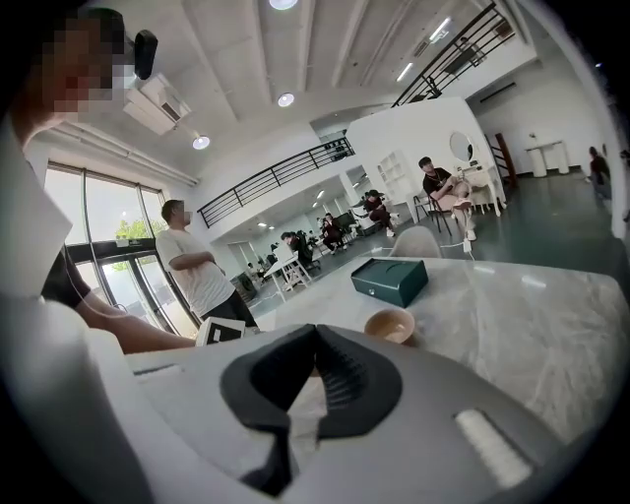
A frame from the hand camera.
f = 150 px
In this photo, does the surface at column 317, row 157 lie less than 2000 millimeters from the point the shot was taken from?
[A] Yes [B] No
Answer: [B] No
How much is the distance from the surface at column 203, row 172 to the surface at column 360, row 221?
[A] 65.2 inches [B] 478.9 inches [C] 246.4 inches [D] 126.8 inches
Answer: [C] 246.4 inches
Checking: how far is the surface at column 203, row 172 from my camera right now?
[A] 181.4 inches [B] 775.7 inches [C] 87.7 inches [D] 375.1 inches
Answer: [A] 181.4 inches
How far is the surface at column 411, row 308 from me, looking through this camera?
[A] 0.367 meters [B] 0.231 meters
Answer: [A] 0.367 meters
